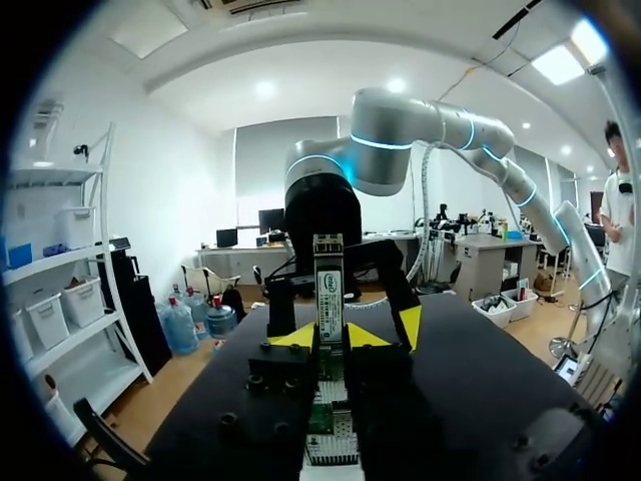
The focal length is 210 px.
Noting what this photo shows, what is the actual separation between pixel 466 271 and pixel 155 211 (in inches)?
125.87

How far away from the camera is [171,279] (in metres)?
1.86

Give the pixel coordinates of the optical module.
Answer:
(329, 291)

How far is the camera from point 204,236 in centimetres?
258.7

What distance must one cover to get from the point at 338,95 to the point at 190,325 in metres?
2.92

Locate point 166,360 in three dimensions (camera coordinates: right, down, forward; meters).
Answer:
(-1.318, 0.928, 1.116)

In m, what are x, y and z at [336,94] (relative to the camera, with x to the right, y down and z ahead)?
(0.067, -1.841, 2.108)

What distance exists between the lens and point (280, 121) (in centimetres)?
277.0

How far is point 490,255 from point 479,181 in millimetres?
1728

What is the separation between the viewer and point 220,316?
1.35m

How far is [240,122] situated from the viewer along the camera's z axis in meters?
2.61

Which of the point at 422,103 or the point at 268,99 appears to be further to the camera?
the point at 268,99

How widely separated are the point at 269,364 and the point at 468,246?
81.61 inches

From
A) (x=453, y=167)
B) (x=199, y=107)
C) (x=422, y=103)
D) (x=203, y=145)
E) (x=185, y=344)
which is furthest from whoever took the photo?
(x=453, y=167)

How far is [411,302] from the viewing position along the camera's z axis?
0.568 ft

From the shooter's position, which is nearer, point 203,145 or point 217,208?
point 203,145

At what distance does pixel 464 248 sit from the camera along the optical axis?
173.9 centimetres

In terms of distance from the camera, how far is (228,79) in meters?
1.47
